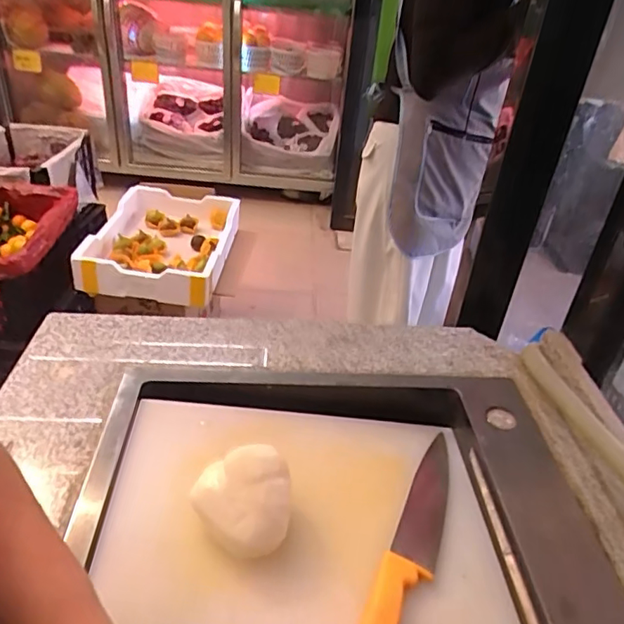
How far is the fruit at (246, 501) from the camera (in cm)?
49.8
